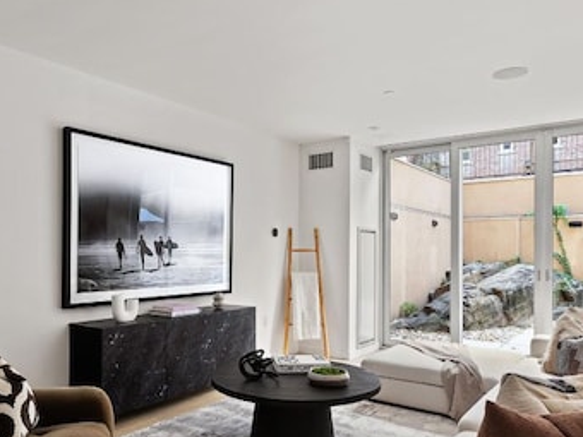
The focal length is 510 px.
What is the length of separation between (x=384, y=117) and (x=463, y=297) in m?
2.30

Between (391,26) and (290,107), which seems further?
(290,107)

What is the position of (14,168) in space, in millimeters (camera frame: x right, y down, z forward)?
(-1827, -321, 3293)

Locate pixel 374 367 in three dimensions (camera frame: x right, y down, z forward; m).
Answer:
(0.66, 1.21, 4.07)

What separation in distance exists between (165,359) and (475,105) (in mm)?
3390

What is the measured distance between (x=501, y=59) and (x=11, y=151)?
330cm

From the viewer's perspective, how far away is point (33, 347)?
131 inches

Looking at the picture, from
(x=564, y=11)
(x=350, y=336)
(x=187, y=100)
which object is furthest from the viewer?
(x=350, y=336)

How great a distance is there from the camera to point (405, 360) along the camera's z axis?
4.02m

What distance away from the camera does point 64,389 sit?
8.39ft

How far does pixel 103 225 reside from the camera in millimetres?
3827

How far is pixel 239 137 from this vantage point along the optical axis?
5322 millimetres

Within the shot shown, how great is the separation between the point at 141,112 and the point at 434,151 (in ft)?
11.5

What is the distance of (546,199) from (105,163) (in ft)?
14.1

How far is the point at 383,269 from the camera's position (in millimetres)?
6388

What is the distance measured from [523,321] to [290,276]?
8.21ft

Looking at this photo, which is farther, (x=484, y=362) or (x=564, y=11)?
(x=484, y=362)

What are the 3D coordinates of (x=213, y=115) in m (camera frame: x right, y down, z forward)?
(-0.76, -0.97, 4.97)

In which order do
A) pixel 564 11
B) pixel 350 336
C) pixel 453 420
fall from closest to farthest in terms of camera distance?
1. pixel 564 11
2. pixel 453 420
3. pixel 350 336

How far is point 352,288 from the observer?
19.2 feet

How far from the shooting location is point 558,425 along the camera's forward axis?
58.2 inches

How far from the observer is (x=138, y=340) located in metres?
3.58

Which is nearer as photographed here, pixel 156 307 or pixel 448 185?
pixel 156 307
